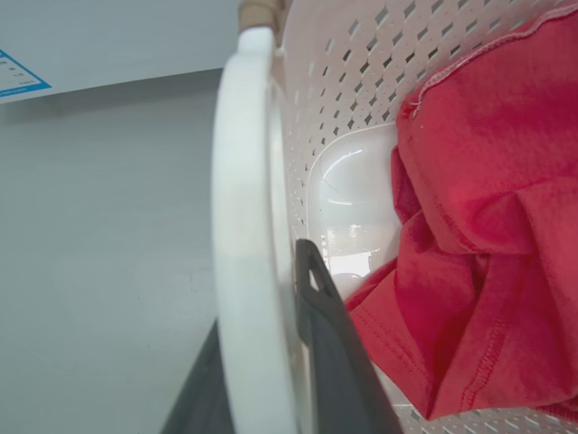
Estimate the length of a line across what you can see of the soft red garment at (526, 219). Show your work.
Physical span: about 17.8 cm
Endpoints: (526, 25), (526, 405)
Span in the image = 405 - 25 = 380 px
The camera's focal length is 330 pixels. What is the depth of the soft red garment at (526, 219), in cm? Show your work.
Distance from the camera = focal length * physical span / span in the image = 330 * 17.8 / 380 = 15.5 cm
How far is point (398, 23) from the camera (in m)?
0.146
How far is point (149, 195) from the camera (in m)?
0.232
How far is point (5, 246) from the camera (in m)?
0.226
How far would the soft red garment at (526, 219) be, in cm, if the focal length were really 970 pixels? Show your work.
Distance from the camera = focal length * physical span / span in the image = 970 * 17.8 / 380 = 45.4 cm
